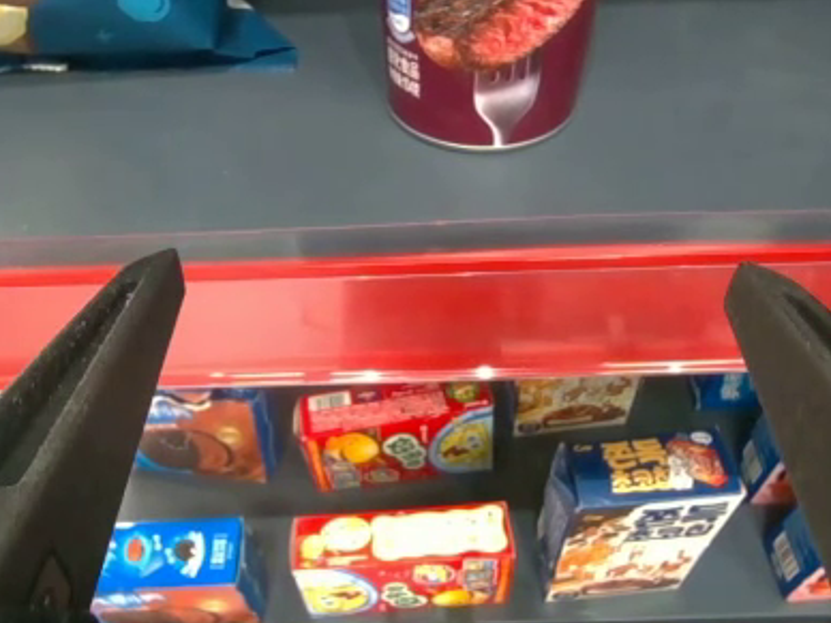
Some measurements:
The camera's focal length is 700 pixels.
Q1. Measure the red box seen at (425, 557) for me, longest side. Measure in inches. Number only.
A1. 5.7

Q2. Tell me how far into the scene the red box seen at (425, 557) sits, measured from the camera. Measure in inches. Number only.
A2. 17.7

